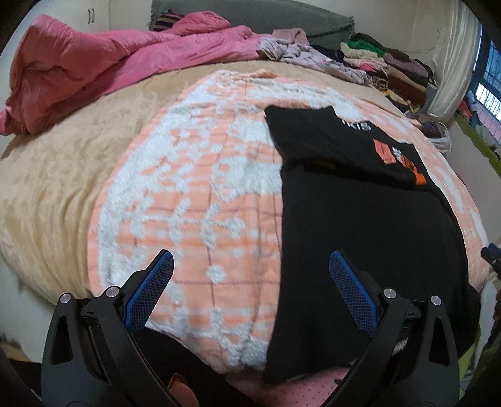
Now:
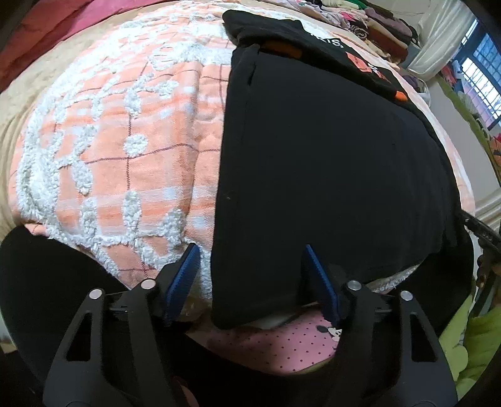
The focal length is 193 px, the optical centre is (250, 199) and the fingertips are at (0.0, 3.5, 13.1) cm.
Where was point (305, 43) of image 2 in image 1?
[340, 159]
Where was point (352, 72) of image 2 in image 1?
[378, 176]
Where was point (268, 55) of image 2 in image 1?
[310, 175]
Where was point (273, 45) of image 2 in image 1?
[313, 164]
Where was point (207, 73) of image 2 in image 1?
[264, 207]
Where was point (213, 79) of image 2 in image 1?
[269, 215]
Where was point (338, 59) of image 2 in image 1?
[367, 167]
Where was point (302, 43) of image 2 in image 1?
[338, 159]
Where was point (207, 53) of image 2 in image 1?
[260, 173]
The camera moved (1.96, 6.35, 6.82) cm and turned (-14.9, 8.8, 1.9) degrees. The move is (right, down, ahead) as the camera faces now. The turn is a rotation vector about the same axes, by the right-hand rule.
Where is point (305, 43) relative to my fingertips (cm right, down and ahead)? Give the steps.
Match in image 1: (340, 159)
Lens distortion: too large to triangulate
Estimated depth: about 16.7 cm
Right of the camera: about 6.5 cm
Down from the camera: about -18.5 cm
Offset = (right, down, depth) - fingertips = (6.5, -18.5, 16.7) - (0.0, 3.5, 13.1) = (6.5, -22.0, 3.6) cm
Is that point where the fingertips would close? no
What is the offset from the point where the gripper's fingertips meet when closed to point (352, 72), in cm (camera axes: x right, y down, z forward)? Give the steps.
Match in image 1: (378, 176)
Lens distortion: too large to triangulate
Estimated depth: about 19.4 cm
Right of the camera: about 13.9 cm
Down from the camera: about -17.3 cm
Offset = (right, down, depth) - fingertips = (13.9, -17.3, 19.4) - (0.0, 3.5, 13.1) = (13.9, -20.8, 6.3) cm
Is that point where the fingertips would close? no
